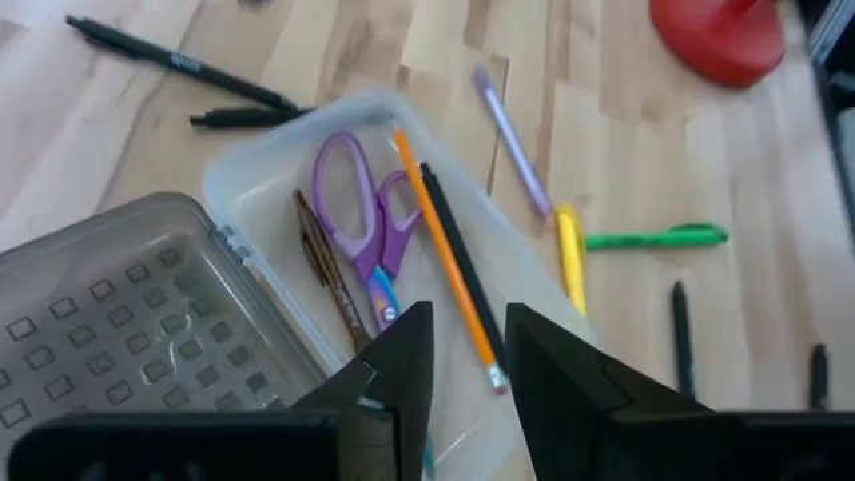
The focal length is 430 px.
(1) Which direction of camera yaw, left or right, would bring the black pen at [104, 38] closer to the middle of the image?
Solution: left
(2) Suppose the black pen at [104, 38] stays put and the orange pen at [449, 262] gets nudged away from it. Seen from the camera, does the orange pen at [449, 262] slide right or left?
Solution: right
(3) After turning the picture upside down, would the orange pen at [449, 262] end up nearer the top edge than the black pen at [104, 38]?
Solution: yes
